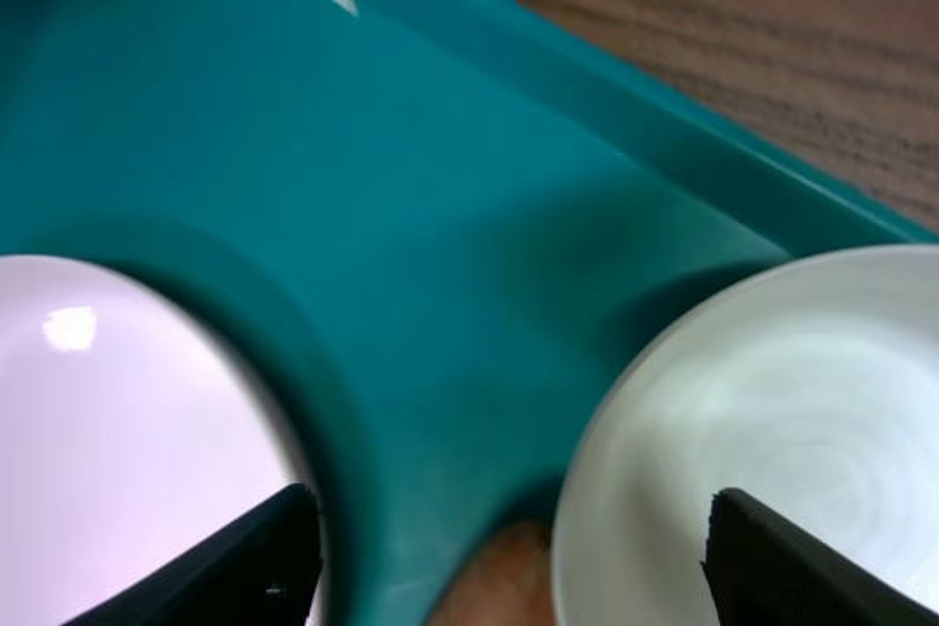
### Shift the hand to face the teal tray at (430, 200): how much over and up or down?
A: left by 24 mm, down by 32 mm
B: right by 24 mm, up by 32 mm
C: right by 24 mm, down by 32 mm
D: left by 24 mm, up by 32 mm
D: left by 24 mm, up by 32 mm

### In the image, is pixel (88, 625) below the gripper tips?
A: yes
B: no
A: yes

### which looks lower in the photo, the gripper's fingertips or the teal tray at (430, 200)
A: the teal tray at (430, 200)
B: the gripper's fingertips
B: the gripper's fingertips

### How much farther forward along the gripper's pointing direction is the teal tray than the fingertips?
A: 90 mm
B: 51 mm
A: 90 mm

